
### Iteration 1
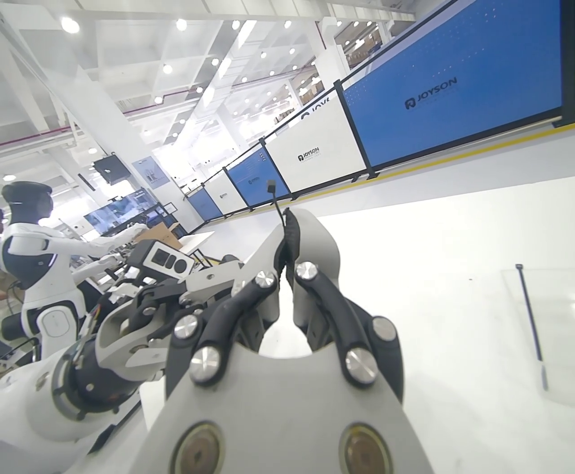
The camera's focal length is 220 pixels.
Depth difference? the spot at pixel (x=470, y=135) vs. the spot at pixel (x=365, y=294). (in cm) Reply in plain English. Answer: Along the optical axis, the spot at pixel (x=470, y=135) lies beyond the spot at pixel (x=365, y=294) by 148 cm.
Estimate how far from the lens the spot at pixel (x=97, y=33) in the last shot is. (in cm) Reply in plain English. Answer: In camera coordinates, the spot at pixel (x=97, y=33) in the last shot has a depth of 357 cm.

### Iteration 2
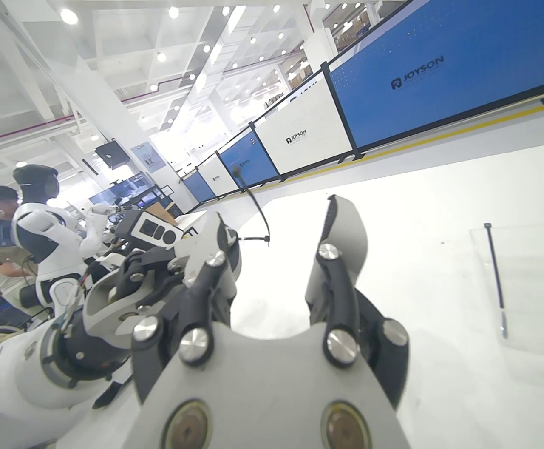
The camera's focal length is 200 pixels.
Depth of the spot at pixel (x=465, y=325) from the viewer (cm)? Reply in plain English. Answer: The spot at pixel (x=465, y=325) is at a depth of 17 cm.

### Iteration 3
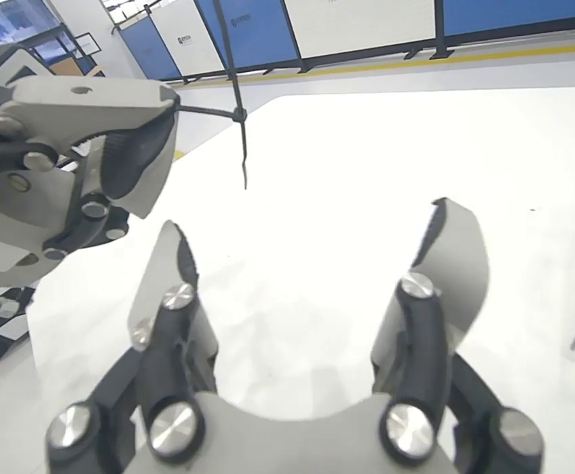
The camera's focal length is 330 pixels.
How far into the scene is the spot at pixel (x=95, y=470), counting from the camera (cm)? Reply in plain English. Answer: Along the camera's viewing axis, the spot at pixel (x=95, y=470) is 7 cm out.
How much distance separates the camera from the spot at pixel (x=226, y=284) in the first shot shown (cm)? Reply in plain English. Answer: In camera coordinates, the spot at pixel (x=226, y=284) in the first shot shown has a depth of 17 cm.
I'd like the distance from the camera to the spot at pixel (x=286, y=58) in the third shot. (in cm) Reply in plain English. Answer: The estimated depth of the spot at pixel (x=286, y=58) in the third shot from the camera is 302 cm.
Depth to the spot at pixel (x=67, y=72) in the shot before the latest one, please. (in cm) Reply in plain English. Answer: The z-distance from the camera to the spot at pixel (x=67, y=72) in the shot before the latest one is 353 cm.
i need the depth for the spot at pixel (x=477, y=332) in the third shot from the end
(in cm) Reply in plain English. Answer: The camera depth at the spot at pixel (x=477, y=332) in the third shot from the end is 20 cm.
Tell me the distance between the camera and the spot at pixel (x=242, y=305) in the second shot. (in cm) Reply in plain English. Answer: The spot at pixel (x=242, y=305) in the second shot sits 34 cm from the camera.
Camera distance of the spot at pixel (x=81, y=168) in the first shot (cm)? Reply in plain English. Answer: Relative to the camera, the spot at pixel (x=81, y=168) in the first shot sits at a depth of 425 cm.
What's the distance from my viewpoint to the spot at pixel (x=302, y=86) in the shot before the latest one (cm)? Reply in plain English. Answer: Seen from the camera, the spot at pixel (x=302, y=86) in the shot before the latest one lies at a depth of 227 cm.
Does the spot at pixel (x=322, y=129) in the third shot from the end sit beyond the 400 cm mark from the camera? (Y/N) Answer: N
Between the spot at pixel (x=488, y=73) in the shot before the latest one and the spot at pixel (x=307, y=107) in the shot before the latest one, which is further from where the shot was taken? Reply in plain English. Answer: Seen from the camera, of the spot at pixel (x=307, y=107) in the shot before the latest one and the spot at pixel (x=488, y=73) in the shot before the latest one the further one is the spot at pixel (x=307, y=107) in the shot before the latest one.
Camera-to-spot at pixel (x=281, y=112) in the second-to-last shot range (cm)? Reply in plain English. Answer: From the lens, the spot at pixel (x=281, y=112) in the second-to-last shot is about 262 cm away.
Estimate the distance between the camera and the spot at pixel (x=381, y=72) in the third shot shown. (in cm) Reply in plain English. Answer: The photo places the spot at pixel (x=381, y=72) in the third shot shown at a depth of 221 cm.
